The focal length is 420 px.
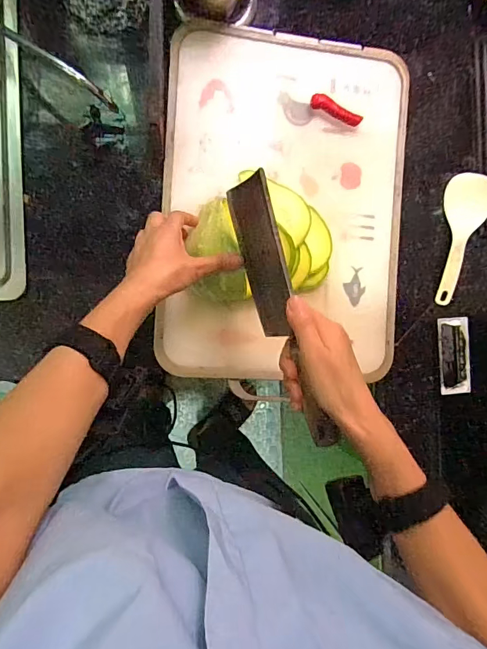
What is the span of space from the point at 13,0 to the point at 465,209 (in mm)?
638

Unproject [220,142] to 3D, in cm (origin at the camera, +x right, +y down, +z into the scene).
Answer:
(-2.9, -23.3, 53.4)

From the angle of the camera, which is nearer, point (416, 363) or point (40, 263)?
point (40, 263)

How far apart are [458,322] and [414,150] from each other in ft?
0.827

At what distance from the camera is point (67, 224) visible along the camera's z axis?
1.704 ft

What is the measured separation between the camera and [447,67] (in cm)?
59.8

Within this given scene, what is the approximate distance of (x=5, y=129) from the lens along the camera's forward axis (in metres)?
0.504

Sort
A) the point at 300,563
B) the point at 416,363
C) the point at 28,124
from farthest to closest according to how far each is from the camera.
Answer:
the point at 416,363 → the point at 28,124 → the point at 300,563

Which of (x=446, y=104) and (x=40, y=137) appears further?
(x=446, y=104)

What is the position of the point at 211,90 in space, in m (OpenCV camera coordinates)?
(-0.040, -0.296, 0.527)

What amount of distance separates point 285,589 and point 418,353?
45.4 centimetres

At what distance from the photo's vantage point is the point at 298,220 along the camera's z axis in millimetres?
514

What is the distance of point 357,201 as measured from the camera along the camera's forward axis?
56.1 cm

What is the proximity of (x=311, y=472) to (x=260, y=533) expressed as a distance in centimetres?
106.9

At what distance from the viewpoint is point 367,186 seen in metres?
0.560

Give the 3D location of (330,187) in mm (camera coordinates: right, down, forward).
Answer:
(116, -182, 554)

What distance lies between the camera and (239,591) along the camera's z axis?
0.190 metres

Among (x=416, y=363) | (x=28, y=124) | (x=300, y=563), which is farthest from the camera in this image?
(x=416, y=363)

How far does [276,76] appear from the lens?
537mm

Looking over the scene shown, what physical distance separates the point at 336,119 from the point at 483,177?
0.222m

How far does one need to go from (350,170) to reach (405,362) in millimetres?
275

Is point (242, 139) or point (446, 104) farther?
point (446, 104)

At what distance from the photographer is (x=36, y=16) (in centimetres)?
50.7
